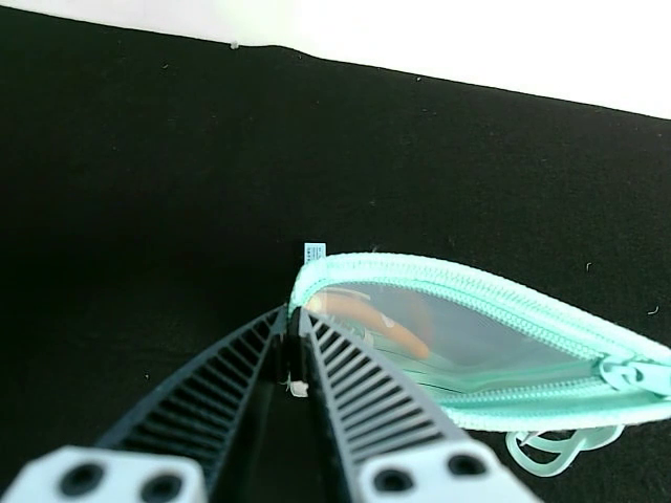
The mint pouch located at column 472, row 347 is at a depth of 17.6 cm.
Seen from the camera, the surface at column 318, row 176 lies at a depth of 31.9 cm.
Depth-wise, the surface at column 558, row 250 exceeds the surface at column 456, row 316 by 14.9 cm.
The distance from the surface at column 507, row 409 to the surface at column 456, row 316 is 3.5 cm.
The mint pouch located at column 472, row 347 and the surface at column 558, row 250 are 18.2 cm apart.
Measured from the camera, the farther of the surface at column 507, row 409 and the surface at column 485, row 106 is the surface at column 485, row 106.
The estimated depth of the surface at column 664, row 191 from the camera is 33.8 cm.
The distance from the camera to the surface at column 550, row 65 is 35.0 cm.
